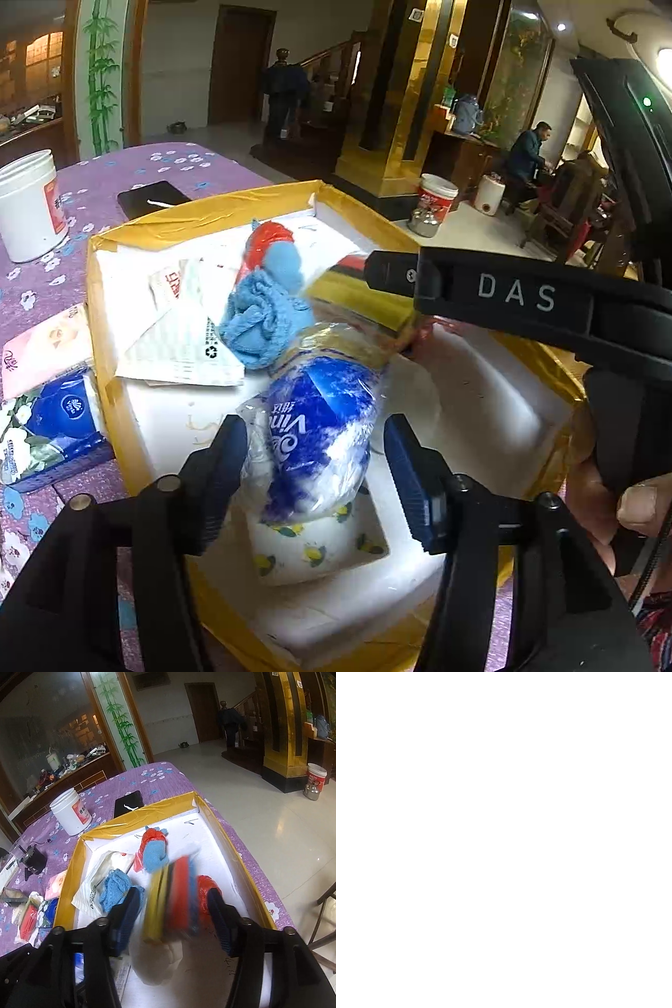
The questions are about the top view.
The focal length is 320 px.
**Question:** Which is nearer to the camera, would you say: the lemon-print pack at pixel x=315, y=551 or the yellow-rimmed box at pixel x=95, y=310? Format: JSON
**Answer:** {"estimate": "lemon-print pack"}

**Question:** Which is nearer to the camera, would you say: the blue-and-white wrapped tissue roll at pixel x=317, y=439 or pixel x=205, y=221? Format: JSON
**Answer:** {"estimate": "blue-and-white wrapped tissue roll at pixel x=317, y=439"}

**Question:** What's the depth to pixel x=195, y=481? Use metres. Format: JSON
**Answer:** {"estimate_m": 0.073}

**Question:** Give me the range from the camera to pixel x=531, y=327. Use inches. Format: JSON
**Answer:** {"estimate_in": 2.6}

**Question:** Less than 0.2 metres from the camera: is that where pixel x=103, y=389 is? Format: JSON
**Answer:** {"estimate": true}

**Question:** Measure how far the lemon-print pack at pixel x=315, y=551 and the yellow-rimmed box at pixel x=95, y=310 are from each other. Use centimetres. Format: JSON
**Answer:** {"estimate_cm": 17.7}

